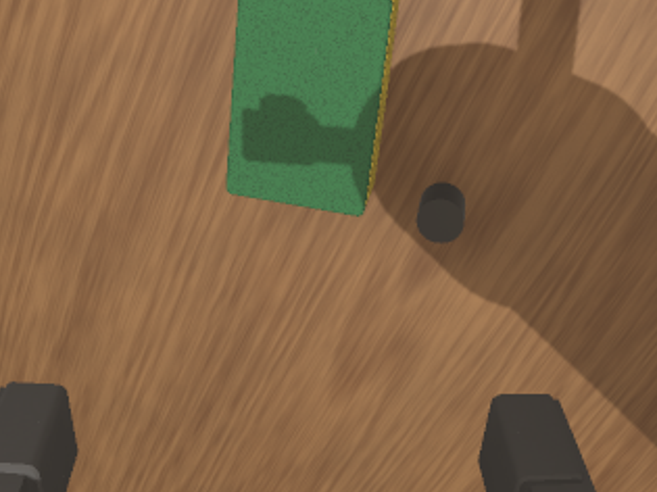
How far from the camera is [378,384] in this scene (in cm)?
44.4

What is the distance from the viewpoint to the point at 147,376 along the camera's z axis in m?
0.473

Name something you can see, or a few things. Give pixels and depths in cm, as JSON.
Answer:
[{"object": "cap", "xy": [441, 213], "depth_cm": 36.9}, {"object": "sponge", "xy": [309, 90], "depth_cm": 33.8}]

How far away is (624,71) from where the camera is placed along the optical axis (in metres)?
0.345

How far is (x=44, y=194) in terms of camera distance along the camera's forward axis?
43.0cm
